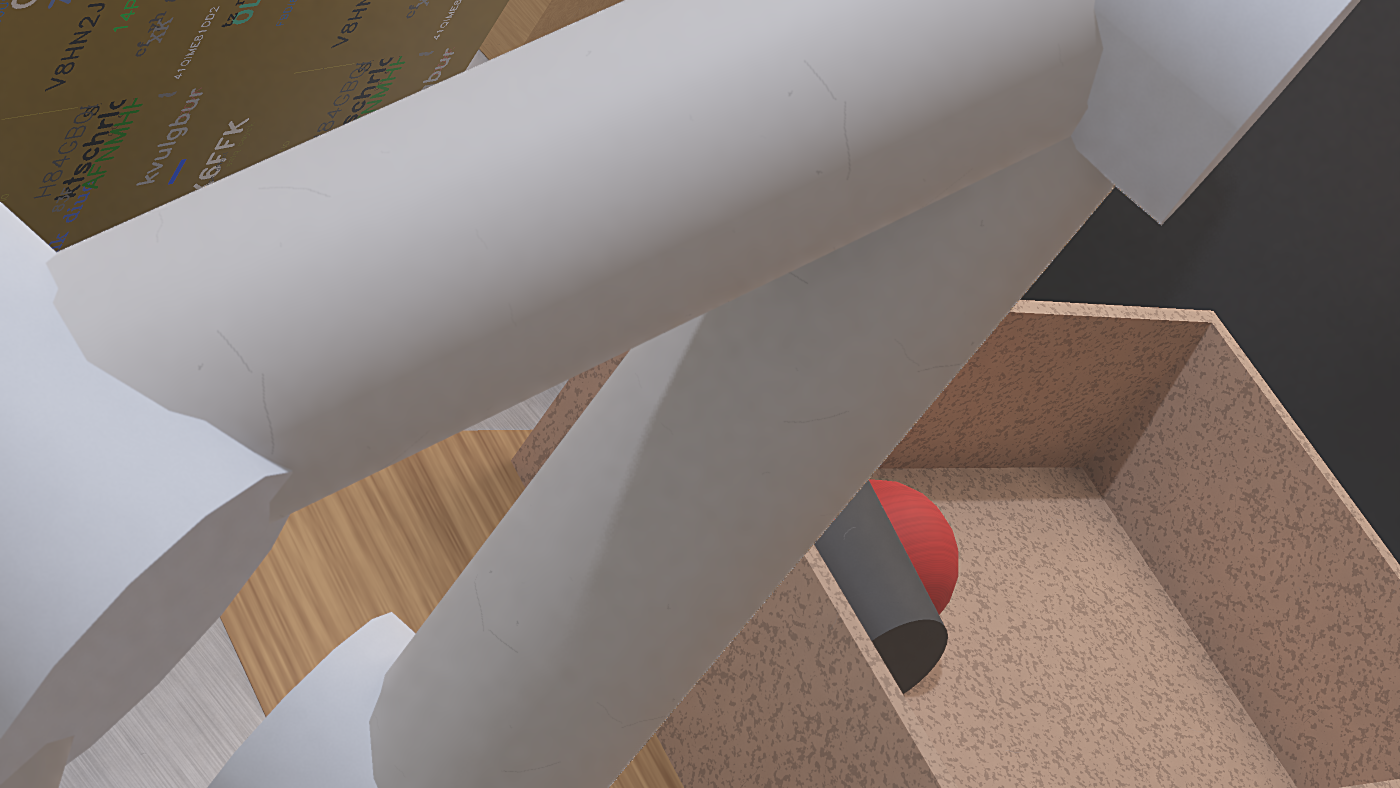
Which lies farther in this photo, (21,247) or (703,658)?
(703,658)

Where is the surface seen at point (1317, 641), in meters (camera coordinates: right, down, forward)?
(0.313, 0.125, 1.345)

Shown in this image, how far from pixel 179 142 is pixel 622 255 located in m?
0.97

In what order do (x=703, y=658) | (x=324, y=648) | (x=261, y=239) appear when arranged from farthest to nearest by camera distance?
1. (x=324, y=648)
2. (x=703, y=658)
3. (x=261, y=239)

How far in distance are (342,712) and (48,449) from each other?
272 millimetres

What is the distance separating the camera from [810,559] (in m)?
1.06

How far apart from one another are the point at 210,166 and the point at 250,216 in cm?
100.8

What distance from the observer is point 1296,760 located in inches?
53.28

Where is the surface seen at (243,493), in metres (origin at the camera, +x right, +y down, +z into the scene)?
(-0.096, 0.021, 0.556)

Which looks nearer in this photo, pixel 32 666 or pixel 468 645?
pixel 32 666

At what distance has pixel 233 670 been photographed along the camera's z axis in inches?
40.40

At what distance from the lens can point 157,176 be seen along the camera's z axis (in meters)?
1.53

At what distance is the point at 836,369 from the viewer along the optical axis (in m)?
0.69

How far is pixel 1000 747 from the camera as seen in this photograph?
1.24 metres

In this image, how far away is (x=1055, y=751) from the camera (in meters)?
1.26

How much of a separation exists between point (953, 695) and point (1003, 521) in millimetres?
153

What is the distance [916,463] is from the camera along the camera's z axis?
136.8 cm

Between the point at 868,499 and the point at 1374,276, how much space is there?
1.562ft

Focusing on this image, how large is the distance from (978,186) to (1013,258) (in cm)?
2.6

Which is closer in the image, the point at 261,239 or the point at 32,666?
the point at 32,666

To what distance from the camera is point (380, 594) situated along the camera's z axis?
109.9cm

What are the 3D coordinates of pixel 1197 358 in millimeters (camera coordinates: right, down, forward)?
(263, -19, 1403)

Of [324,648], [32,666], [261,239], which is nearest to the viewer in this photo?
[32,666]
